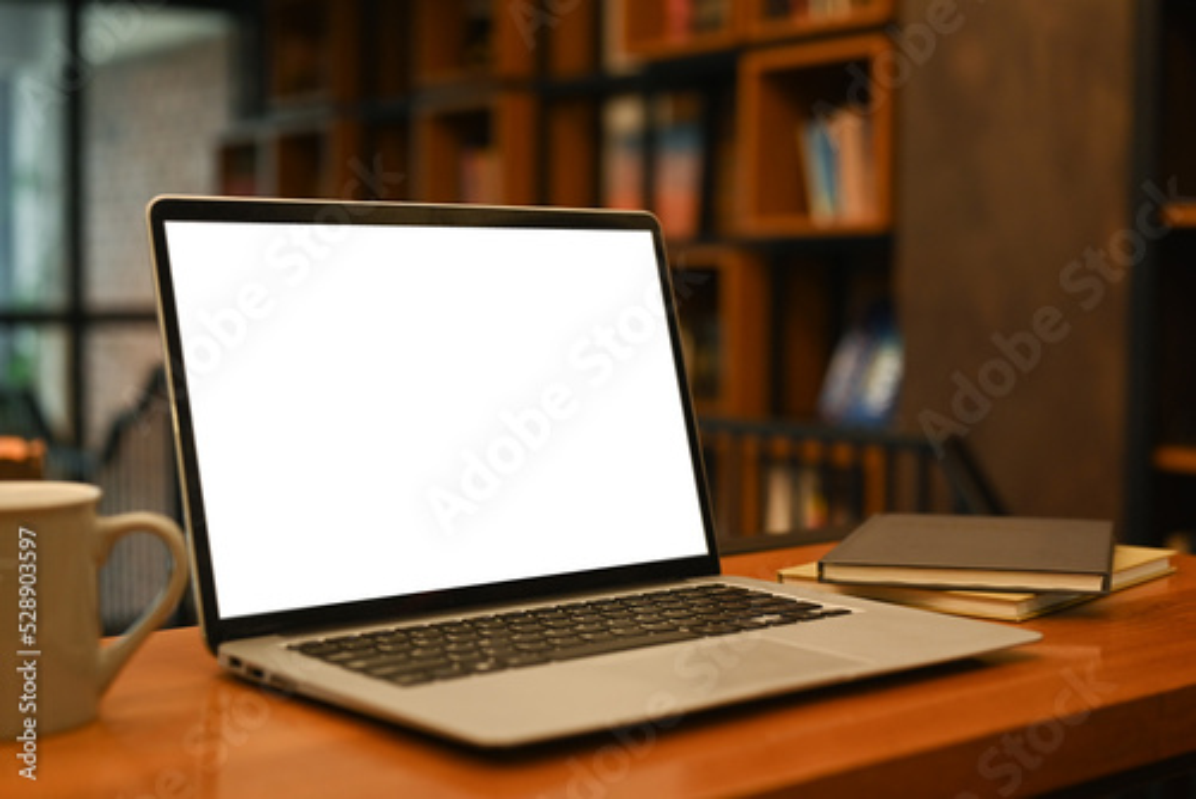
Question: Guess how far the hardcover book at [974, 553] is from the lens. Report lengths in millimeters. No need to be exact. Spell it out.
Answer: one thousand one hundred forty-one millimetres

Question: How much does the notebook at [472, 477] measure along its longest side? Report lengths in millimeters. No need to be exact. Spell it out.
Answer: four hundred sixteen millimetres

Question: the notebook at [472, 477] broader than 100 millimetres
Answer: yes

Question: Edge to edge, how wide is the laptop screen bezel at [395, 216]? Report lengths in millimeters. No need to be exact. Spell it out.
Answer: two hundred sixty-eight millimetres

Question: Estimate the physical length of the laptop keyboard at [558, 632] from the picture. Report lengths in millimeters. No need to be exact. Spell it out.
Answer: two hundred forty-eight millimetres

